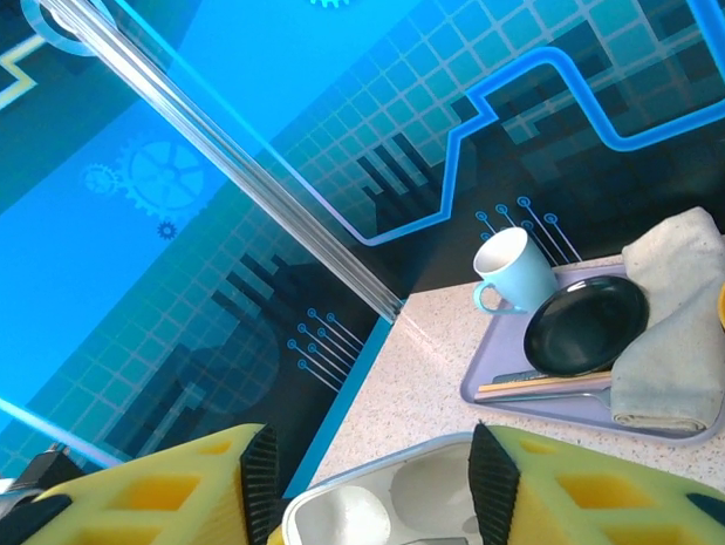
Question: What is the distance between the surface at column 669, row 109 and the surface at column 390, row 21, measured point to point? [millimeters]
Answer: 307

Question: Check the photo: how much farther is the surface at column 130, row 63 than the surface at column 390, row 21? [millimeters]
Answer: 225

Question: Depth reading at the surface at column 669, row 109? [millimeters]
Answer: 446

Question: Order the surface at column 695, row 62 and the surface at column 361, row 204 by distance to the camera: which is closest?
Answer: surface at column 695, row 62

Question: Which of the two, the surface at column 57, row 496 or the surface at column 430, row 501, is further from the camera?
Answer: surface at column 430, row 501

